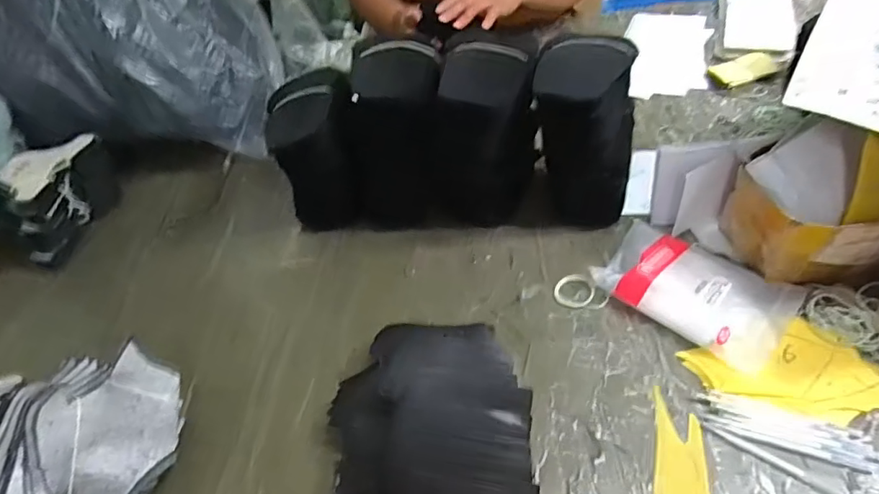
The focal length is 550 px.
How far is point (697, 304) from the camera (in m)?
0.529
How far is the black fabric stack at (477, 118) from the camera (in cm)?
64.2
